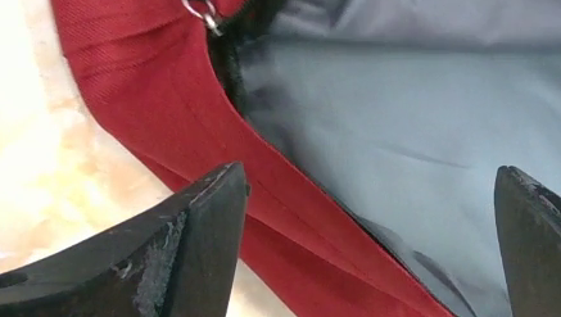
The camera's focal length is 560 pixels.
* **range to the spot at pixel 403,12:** 9 in.
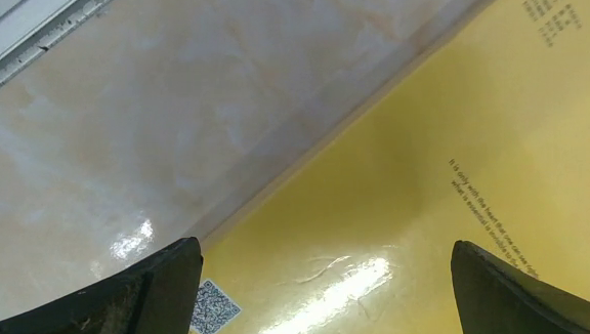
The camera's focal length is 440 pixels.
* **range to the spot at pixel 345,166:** 6 in.
